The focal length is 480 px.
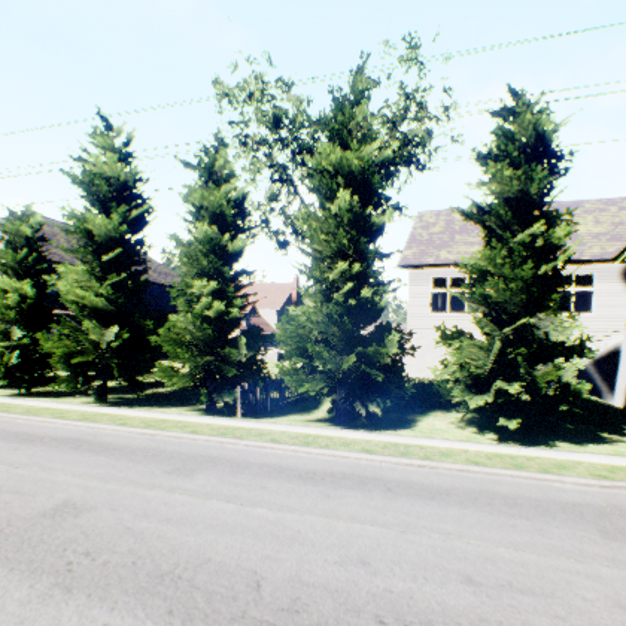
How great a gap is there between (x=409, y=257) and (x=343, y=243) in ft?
35.0

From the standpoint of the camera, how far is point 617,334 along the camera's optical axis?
20.5 m

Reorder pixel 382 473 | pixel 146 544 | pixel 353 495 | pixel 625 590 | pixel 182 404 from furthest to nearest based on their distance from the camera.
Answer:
pixel 182 404, pixel 382 473, pixel 353 495, pixel 146 544, pixel 625 590

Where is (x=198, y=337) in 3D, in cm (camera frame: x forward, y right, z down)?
(1827, -429, 100)

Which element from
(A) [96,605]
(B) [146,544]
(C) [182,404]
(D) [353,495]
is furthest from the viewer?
(C) [182,404]

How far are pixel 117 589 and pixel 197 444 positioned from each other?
7899mm

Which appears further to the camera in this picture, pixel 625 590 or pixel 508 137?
pixel 508 137

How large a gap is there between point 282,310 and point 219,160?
2001 inches

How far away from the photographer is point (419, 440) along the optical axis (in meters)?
13.7

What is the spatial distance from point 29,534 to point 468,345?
1190cm

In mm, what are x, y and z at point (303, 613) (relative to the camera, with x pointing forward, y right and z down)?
(4448, -96, 2979)

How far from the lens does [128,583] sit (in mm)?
4999

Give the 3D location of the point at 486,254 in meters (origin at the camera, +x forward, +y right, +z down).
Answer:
(13.84, 5.04, -1.65)

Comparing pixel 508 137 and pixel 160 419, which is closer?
pixel 508 137

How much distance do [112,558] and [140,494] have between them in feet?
8.76

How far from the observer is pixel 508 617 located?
14.5 feet

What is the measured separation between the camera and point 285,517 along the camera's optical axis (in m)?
7.15

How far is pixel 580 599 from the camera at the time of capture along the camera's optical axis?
479 centimetres

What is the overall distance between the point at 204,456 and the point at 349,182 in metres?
10.3

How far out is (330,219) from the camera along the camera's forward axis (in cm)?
1621

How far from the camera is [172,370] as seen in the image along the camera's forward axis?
1887 cm

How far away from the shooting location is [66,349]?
63.5 ft

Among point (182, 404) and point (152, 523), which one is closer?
point (152, 523)
